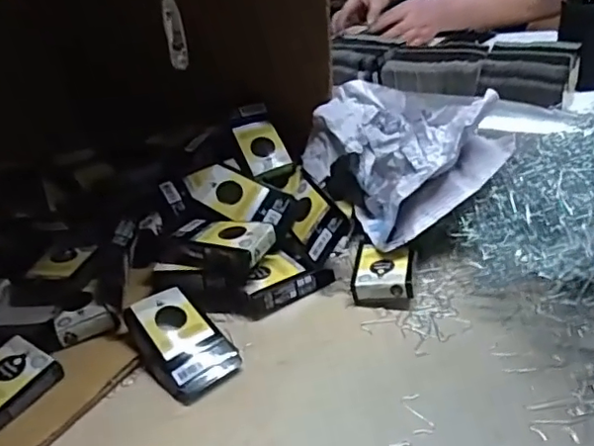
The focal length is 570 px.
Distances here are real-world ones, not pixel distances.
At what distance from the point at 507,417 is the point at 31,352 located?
37.4 cm

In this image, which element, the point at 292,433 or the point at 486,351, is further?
the point at 486,351

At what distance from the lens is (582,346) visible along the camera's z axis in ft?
1.483

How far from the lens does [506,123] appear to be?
65.0cm

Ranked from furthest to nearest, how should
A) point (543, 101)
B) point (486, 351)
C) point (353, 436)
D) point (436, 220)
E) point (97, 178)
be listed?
point (543, 101) > point (97, 178) > point (436, 220) > point (486, 351) > point (353, 436)

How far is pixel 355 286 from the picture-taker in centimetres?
51.2

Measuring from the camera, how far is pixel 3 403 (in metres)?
0.431

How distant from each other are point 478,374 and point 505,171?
21.9 cm

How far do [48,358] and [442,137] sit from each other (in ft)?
1.370

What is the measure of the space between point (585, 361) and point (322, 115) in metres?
0.338

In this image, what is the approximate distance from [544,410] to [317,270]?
228 millimetres

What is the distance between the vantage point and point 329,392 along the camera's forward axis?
1.440 ft

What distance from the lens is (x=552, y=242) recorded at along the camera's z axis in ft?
1.589

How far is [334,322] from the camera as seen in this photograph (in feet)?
1.649

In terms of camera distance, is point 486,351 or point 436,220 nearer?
point 486,351

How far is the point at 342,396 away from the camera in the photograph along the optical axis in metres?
0.435

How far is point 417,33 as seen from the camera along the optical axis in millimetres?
1078

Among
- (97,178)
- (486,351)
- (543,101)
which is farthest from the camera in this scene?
(543,101)

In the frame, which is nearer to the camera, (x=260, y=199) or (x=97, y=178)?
(x=260, y=199)

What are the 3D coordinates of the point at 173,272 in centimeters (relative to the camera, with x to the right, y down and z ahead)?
(-11.2, 4.5, 52.5)

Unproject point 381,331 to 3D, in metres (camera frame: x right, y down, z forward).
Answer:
(0.073, 0.094, 0.489)

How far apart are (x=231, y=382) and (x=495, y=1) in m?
0.867

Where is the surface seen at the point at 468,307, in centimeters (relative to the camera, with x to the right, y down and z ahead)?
(15.4, 7.5, 50.4)
